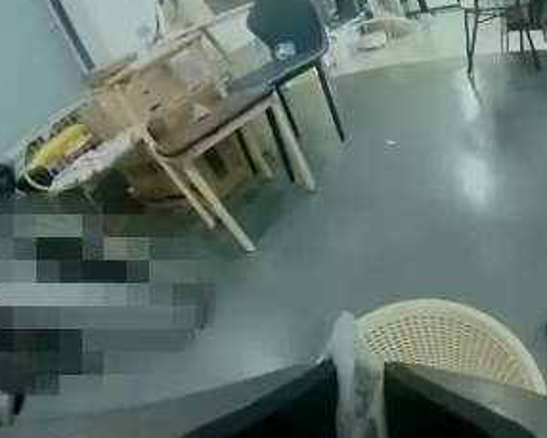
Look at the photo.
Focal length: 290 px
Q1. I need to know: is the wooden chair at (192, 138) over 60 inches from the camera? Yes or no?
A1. No

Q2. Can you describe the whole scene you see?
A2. I see an indoor room with a few chairs, cardboard boxes and a wire basket holding something yellow towards the upper left. A pale perforated container sits at the lower right, close to my gripper. Part of the left side is hidden by pixelation.

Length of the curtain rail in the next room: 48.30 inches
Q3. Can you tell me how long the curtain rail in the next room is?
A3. 48.30 inches

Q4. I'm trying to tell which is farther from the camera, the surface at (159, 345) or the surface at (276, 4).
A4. The surface at (276, 4)

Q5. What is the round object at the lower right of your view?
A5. A cream-coloured basket with holes

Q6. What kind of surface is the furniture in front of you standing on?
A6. It is standing on a smooth, shiny grey-green floor indoors.

